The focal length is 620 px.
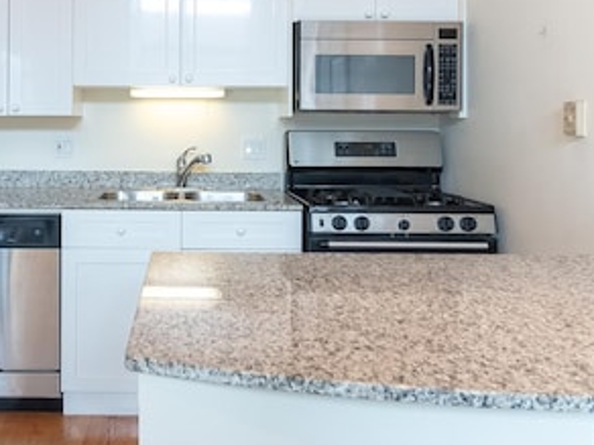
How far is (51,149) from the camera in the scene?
320cm

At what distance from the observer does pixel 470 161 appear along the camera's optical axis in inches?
119

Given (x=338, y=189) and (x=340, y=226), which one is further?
(x=338, y=189)

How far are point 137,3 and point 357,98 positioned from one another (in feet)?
3.72

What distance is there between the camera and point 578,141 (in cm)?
217

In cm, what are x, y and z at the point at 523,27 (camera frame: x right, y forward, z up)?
(84, 248, 75)

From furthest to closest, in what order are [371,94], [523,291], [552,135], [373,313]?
[371,94] > [552,135] > [523,291] > [373,313]

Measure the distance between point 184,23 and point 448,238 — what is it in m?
1.53

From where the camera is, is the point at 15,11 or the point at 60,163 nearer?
the point at 15,11

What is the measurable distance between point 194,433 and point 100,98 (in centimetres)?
260

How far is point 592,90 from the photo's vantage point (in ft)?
6.78

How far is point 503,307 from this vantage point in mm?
1220

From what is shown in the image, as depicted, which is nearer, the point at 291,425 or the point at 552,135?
the point at 291,425

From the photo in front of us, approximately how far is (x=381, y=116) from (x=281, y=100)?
0.54 meters

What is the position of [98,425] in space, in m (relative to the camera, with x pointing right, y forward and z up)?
(-0.85, 2.64, -0.86)

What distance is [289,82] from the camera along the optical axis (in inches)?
117

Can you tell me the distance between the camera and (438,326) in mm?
1095

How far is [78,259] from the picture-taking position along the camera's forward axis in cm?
262

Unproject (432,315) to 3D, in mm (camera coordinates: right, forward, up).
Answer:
(221, 1149, -155)

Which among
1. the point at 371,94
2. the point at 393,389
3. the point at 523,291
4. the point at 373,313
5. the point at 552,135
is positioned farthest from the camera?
the point at 371,94

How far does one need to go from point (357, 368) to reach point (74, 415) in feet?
7.22

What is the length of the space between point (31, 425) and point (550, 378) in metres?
2.31

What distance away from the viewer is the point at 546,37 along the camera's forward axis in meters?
2.32
